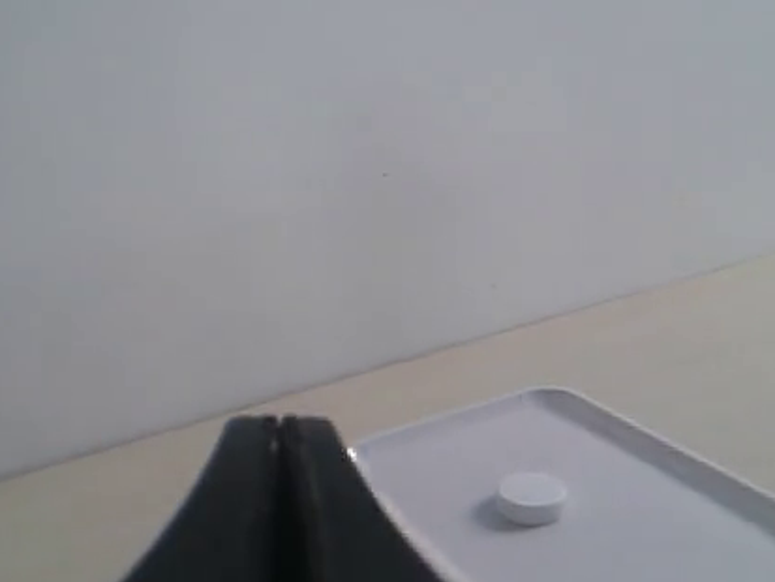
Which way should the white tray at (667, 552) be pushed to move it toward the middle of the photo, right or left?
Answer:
Left
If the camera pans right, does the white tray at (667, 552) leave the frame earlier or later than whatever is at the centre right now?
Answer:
Later
